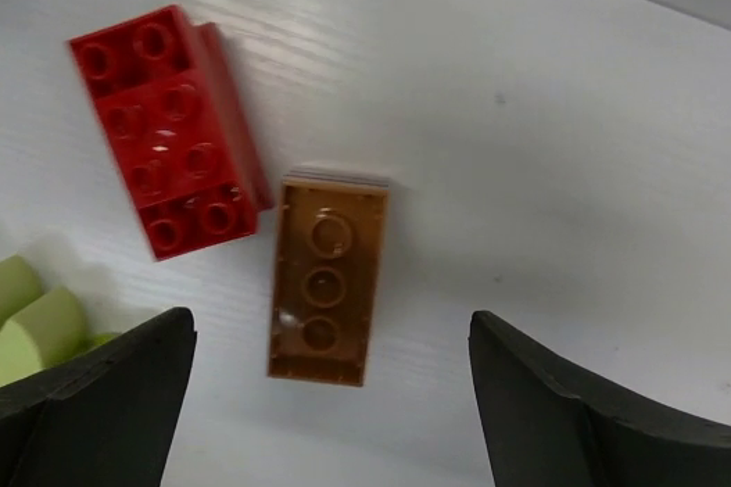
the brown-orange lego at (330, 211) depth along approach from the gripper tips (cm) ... 3
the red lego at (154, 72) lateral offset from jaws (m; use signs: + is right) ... -0.05
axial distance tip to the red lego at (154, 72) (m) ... 0.05
